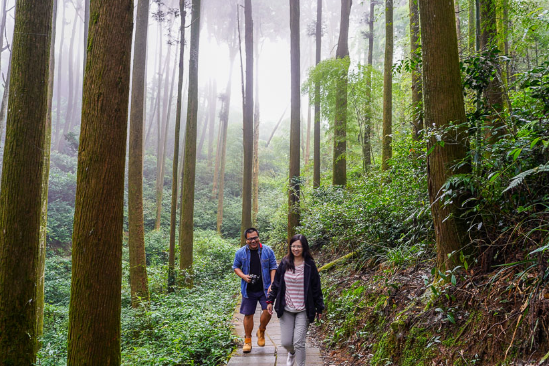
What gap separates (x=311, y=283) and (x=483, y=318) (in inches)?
78.5

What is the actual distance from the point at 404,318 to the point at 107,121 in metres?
3.53

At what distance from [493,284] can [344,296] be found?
3547 mm

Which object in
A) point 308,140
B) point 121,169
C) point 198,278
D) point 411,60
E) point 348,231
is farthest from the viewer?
point 308,140

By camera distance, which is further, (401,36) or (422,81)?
(401,36)

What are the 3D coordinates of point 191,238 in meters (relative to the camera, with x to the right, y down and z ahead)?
(-2.68, 1.82, 12.50)

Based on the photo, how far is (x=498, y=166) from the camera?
3580 mm

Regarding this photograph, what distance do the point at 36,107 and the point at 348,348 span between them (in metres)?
4.75

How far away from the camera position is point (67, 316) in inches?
433

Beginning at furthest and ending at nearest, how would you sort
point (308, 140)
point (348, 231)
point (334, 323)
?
point (308, 140), point (348, 231), point (334, 323)

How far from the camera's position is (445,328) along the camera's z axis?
11.4 ft

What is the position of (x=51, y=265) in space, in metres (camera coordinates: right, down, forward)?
(-8.85, 3.29, 15.49)

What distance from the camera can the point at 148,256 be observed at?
17.8 meters

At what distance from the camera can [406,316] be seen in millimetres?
4123

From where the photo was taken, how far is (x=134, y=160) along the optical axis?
31.9 ft

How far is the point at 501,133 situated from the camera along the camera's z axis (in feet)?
14.6

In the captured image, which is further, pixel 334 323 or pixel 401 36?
pixel 401 36

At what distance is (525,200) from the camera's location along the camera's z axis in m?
3.47

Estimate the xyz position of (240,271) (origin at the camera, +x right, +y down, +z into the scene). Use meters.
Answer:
(-0.50, 1.32, 5.66)

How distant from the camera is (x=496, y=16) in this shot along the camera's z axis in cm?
685

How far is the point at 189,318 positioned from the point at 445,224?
17.9 ft

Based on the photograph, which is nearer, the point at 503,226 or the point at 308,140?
the point at 503,226

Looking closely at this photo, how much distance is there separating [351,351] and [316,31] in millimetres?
15660
